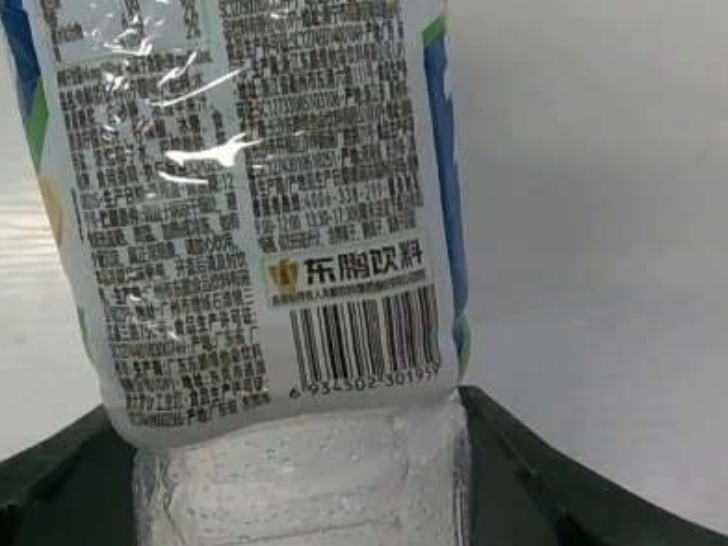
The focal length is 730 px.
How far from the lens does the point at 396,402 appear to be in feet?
0.351

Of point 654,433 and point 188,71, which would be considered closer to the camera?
point 188,71

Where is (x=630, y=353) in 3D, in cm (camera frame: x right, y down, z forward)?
(9.6, 2.9, 26.5)

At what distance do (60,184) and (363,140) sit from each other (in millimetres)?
41

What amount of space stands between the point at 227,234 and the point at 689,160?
0.696 ft

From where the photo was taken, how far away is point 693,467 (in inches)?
10.50

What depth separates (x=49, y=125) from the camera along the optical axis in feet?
0.313

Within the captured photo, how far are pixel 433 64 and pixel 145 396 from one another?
6.1 cm

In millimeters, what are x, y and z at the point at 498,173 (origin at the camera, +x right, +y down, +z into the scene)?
(47, -35, 262)

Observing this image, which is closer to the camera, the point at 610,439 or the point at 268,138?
the point at 268,138

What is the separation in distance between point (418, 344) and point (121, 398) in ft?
0.142

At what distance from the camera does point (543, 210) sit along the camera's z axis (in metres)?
0.262

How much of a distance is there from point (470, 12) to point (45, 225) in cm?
17.1

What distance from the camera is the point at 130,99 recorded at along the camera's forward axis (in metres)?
0.095

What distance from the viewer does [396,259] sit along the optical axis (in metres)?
0.101

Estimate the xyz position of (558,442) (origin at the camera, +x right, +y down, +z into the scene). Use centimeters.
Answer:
(7.1, 6.2, 26.7)

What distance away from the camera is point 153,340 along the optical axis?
3.97 inches

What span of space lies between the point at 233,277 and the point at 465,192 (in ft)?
0.570

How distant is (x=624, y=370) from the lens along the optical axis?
265 millimetres

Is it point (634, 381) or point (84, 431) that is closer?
point (84, 431)

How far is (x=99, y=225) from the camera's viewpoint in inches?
3.85
